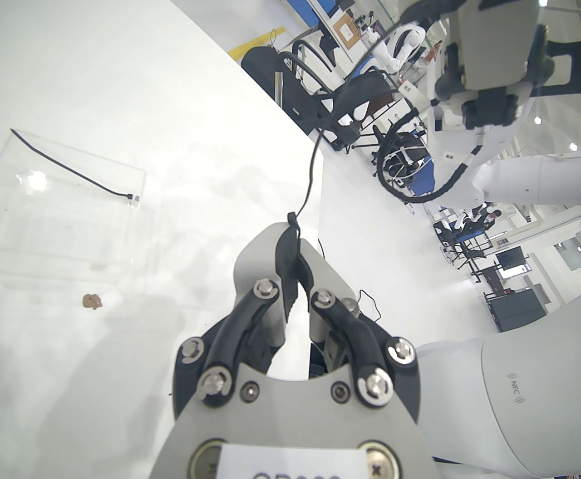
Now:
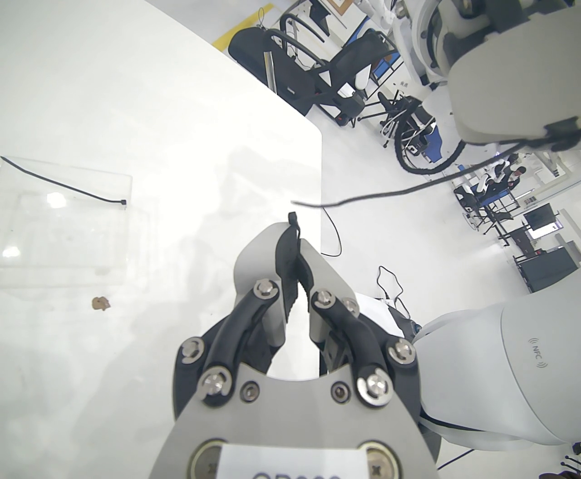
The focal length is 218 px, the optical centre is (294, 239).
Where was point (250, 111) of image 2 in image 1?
[260, 125]
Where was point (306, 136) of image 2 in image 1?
[309, 157]
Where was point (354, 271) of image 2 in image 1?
hidden
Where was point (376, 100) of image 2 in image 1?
[371, 131]
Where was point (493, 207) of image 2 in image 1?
[468, 244]
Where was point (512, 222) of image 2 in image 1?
[485, 261]
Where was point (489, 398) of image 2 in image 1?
[468, 430]
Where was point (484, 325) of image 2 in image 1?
[466, 357]
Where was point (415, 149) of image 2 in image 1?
[401, 182]
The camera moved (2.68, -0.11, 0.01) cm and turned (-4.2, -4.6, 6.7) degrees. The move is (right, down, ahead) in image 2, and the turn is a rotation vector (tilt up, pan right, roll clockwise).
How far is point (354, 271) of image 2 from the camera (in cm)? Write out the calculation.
Same point in image 1: hidden, so can't triangulate
Depth ≈ 168.5 cm
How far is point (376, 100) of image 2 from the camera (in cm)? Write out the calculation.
Same point in image 1: (371, 131)
Lens distortion: small
Corrected for the turn = (371, 131) rotated by (4.2, 4.6, -6.7) degrees = (380, 96)
Parallax in x = 380 − 376 = 4 px, too small to triangulate
Depth ≈ 327.7 cm
